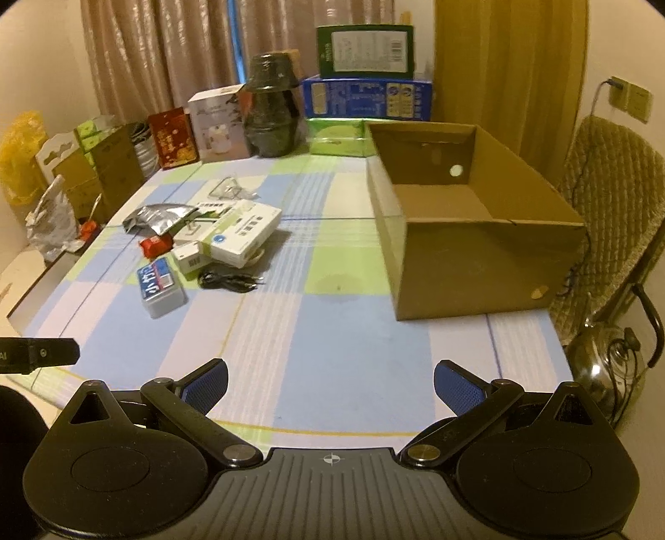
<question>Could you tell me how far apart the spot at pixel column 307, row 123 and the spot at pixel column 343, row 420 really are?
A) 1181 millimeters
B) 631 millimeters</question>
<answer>B)</answer>
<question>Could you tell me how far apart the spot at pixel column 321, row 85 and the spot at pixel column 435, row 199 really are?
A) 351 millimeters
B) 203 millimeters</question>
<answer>A)</answer>
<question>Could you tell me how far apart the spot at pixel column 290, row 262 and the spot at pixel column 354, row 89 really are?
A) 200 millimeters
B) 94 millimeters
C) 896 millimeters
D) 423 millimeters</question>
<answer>D)</answer>
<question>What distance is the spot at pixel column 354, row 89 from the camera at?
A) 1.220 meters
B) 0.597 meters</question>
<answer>B)</answer>
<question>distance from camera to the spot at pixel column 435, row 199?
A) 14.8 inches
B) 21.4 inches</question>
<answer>B)</answer>
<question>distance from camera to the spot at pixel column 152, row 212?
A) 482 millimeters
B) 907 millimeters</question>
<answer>A)</answer>
